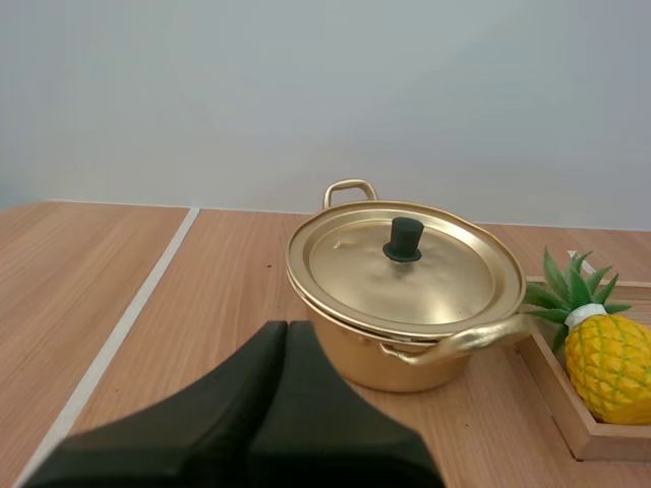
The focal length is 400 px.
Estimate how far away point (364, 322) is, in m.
0.23
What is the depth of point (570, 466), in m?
0.24
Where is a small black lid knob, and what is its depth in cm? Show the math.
Position in the image: (401, 249)
Edge pixels: (401, 261), (405, 217)
Apparent size = √((405 - 401)² + (261 - 217)²) = 44 px
Real size ≈ 3.2 cm
Depth = focal length × real size / apparent size = 400 × 3.2 / 44 = 29.1 cm
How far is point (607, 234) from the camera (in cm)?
50.2
